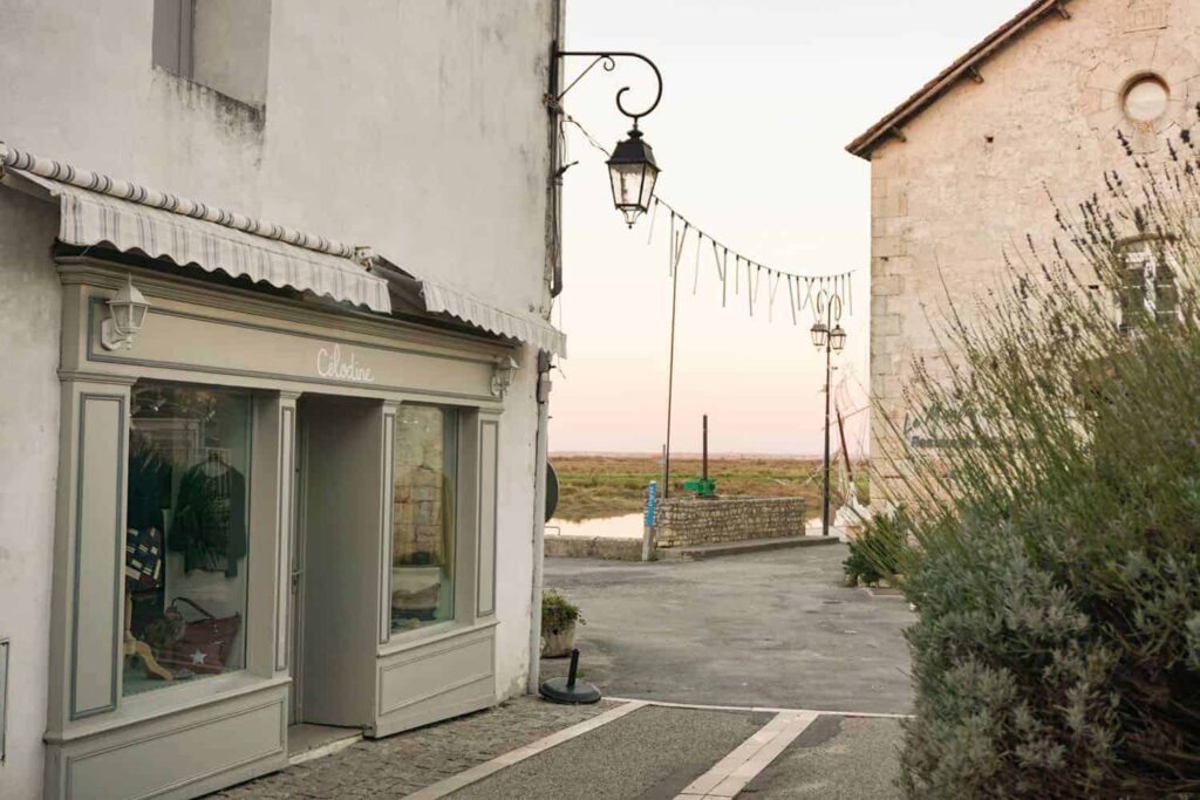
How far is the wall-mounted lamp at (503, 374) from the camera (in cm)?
1016.4
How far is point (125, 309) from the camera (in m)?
6.10
